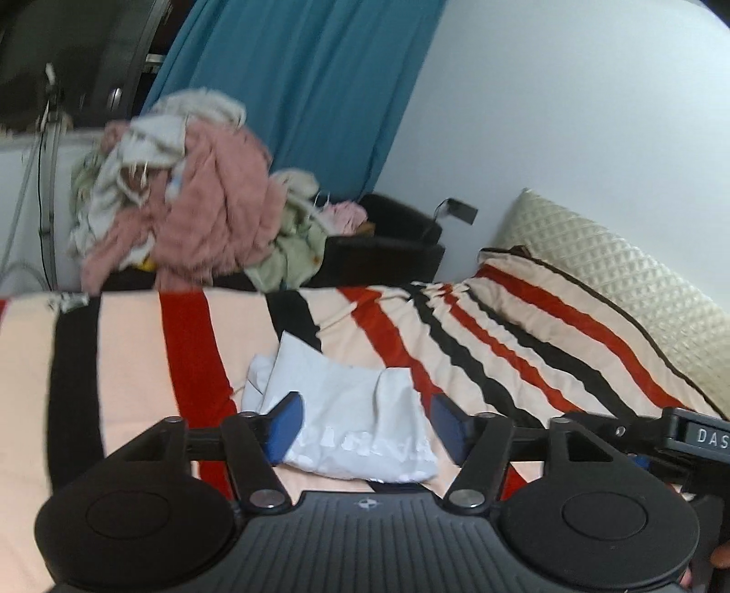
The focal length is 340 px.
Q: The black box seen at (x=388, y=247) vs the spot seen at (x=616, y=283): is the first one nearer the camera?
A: Nope.
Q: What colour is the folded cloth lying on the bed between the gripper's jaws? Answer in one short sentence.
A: The folded cloth is white.
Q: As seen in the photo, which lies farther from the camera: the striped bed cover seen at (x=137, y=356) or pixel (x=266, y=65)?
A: Pixel (x=266, y=65).
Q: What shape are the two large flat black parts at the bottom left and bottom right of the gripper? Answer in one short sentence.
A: They are round, like discs.
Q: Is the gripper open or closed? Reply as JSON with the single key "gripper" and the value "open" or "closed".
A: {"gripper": "open"}
